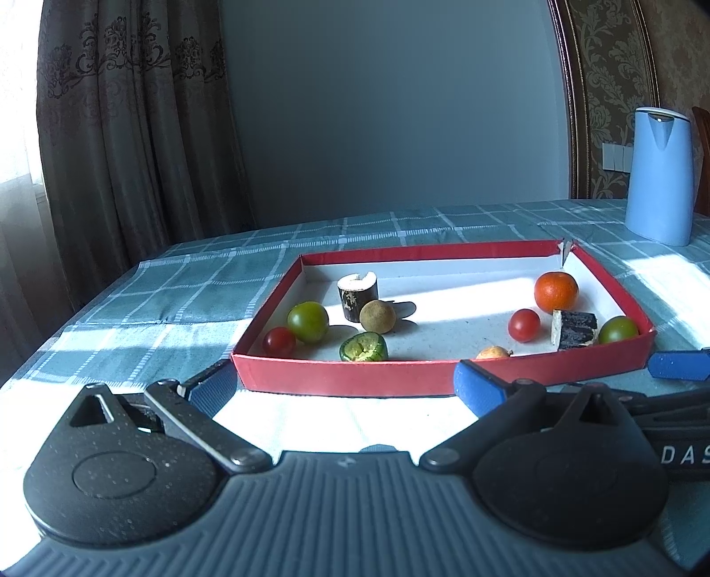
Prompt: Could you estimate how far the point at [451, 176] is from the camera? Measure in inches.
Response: The camera is 42.2 inches from the point at [451, 176].

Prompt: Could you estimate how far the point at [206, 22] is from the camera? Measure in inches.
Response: The camera is 37.0 inches from the point at [206, 22].

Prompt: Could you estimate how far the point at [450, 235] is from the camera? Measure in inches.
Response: The camera is 18.8 inches from the point at [450, 235].

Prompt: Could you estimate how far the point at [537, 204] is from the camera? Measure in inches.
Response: The camera is 23.7 inches from the point at [537, 204].

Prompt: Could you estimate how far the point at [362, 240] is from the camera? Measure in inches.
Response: The camera is 19.6 inches from the point at [362, 240].

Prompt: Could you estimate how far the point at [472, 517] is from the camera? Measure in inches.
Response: The camera is 1.6 inches from the point at [472, 517].

